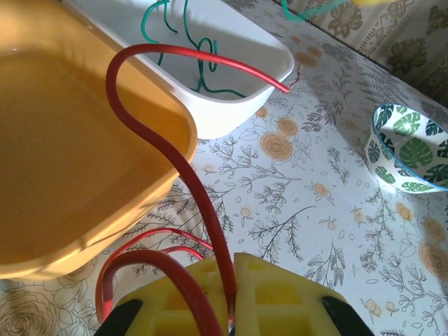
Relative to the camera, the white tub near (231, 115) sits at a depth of 25 cm.
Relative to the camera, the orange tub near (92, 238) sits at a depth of 14 cm.
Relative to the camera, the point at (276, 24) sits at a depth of 49 cm.
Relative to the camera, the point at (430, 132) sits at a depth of 33 cm.
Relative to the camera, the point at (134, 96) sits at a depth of 23 cm.
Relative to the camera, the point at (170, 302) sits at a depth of 7 cm.
